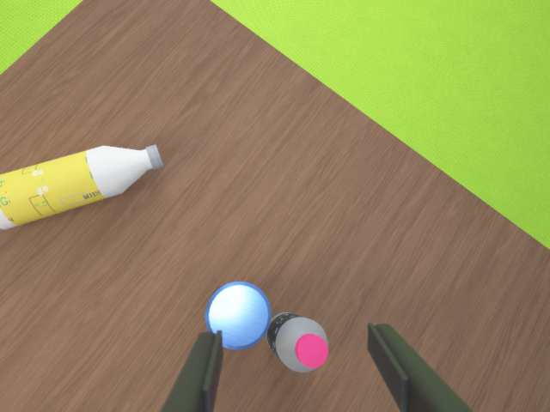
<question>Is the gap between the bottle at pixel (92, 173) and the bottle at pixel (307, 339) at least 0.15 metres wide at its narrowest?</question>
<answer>Yes.</answer>
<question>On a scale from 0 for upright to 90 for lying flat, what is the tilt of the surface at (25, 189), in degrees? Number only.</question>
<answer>82</answer>
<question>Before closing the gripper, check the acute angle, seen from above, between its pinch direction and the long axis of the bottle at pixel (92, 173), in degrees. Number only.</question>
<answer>19</answer>
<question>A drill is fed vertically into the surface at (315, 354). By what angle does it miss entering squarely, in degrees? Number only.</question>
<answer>0</answer>
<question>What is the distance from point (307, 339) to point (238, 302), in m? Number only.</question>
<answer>0.08</answer>
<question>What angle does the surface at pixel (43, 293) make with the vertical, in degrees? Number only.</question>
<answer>90</answer>
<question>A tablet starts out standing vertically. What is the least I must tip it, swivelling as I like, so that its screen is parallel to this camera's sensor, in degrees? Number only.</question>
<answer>75</answer>
